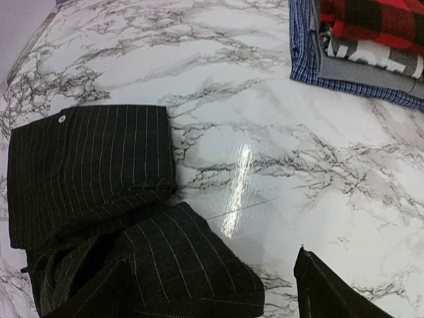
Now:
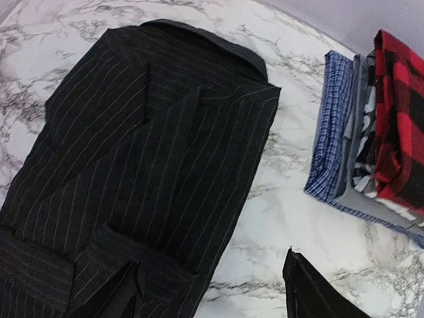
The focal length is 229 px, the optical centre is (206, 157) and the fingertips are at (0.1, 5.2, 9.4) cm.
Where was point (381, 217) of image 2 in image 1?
[372, 82]
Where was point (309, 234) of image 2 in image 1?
[308, 112]
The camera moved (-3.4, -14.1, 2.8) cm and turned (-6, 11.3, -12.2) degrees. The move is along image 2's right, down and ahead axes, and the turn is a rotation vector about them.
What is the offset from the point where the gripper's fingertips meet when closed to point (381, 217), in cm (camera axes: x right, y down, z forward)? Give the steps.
Match in image 1: (372, 82)
Lens distortion: too large to triangulate
Depth by eye ~ 20.7 cm
Right of the camera ~ 20.5 cm
Down from the camera ~ 7.1 cm
From the fingertips = (right, down, depth) - fingertips = (20.5, 7.1, 20.7) - (0.1, 5.2, 9.4) = (20.4, 1.9, 11.3) cm
Would the fingertips close on that exact spot? no
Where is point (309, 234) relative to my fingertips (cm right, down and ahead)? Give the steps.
Match in image 1: (308, 112)
Lens distortion: too large to triangulate
Depth by eye ~ 22.3 cm
Right of the camera ~ 11.3 cm
Down from the camera ~ 8.4 cm
From the fingertips = (right, down, depth) - fingertips = (11.3, 8.4, 22.3) - (0.1, 5.2, 9.4) = (11.2, 3.2, 12.9) cm
Would the fingertips close on that exact spot? no
